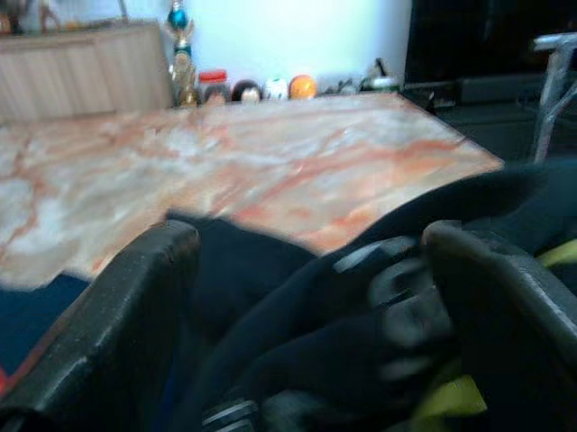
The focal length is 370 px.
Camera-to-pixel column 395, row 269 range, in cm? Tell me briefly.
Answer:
Around 12.3 centimetres.
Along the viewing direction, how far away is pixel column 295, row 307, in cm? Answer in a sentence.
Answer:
Its depth is about 13.8 centimetres.
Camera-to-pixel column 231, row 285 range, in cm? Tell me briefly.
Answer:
Roughly 19.2 centimetres from the viewpoint.
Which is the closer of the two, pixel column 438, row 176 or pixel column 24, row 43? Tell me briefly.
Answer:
Going with pixel column 438, row 176.
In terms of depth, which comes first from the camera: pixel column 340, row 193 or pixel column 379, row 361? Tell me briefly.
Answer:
Pixel column 379, row 361, it seems.
